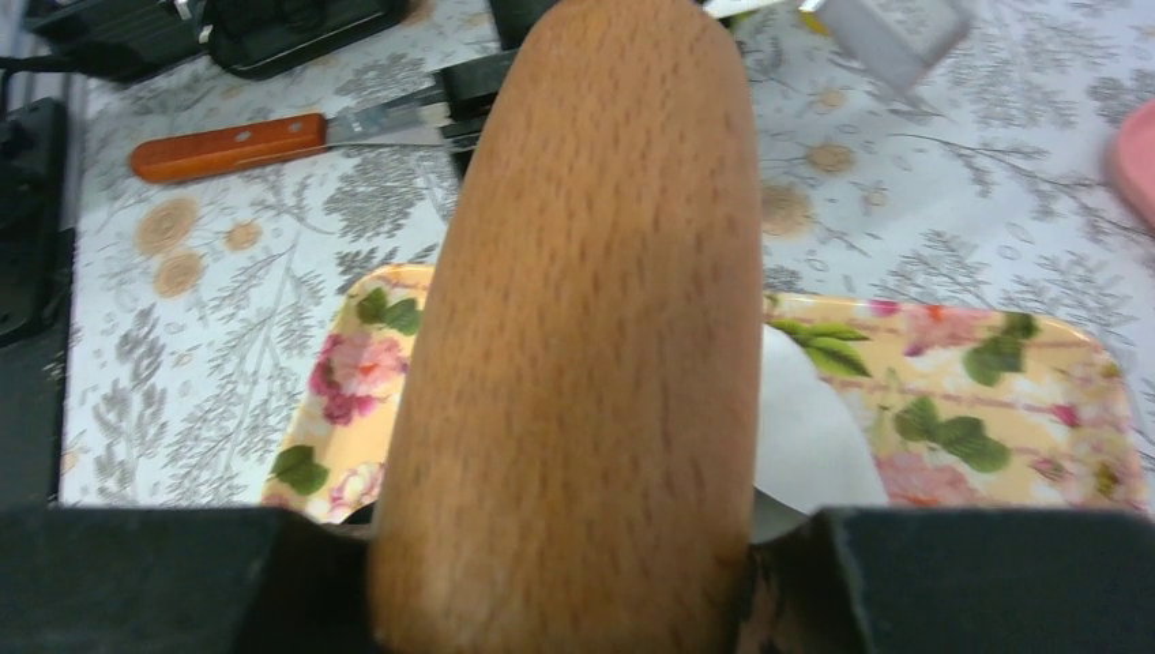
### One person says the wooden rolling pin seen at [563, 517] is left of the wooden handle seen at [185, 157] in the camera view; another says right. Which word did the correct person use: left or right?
right

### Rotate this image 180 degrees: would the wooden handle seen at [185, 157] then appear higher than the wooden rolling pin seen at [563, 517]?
no

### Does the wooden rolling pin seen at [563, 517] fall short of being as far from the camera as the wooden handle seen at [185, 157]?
yes

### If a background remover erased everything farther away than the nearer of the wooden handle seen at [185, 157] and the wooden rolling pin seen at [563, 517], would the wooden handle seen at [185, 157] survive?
no

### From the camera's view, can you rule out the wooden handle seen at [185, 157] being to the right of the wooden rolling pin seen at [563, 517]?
yes

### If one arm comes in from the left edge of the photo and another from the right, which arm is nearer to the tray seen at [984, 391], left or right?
right

